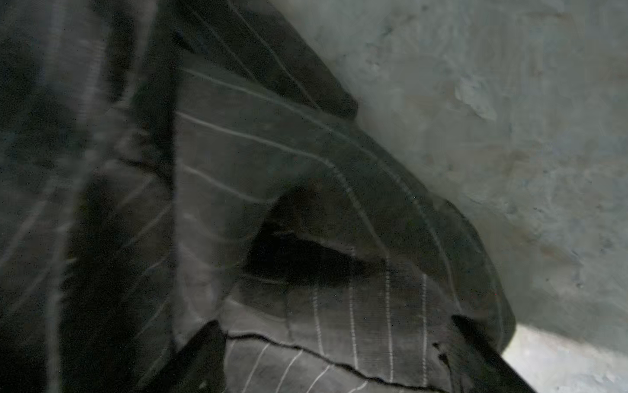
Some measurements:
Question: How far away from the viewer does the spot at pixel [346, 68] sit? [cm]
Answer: about 10.1 cm

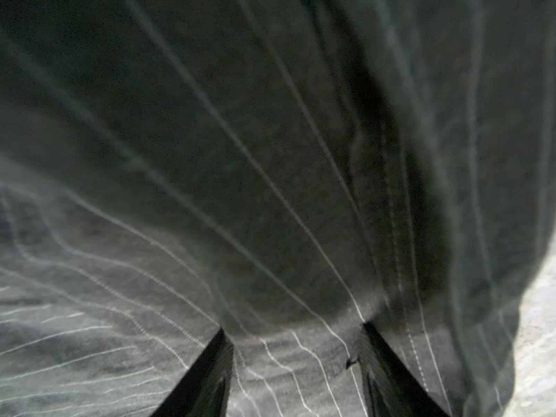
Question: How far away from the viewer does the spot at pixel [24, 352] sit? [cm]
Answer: about 10.1 cm

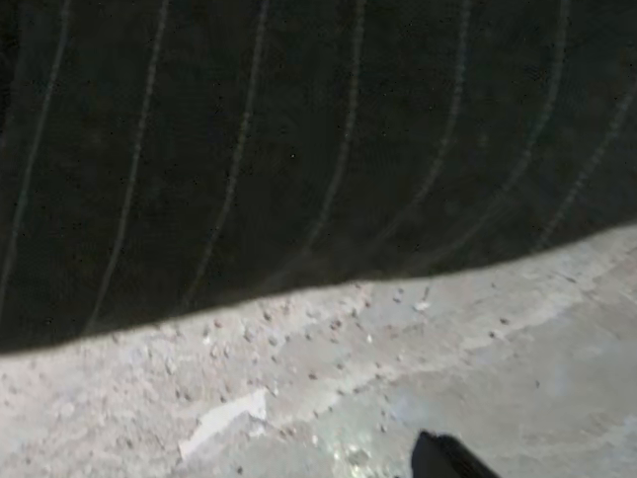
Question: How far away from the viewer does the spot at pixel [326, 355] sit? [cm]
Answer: about 15.3 cm

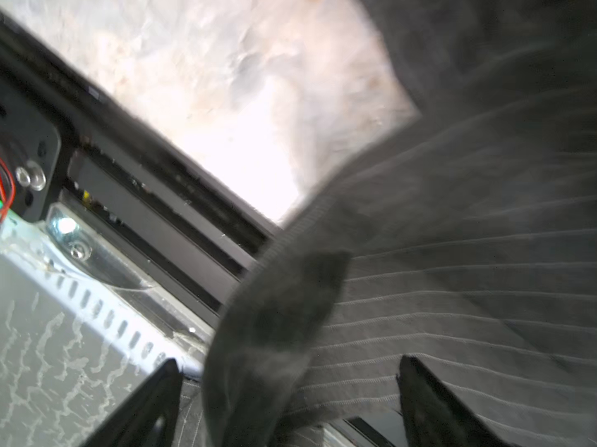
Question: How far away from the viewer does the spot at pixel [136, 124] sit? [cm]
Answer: about 14.9 cm

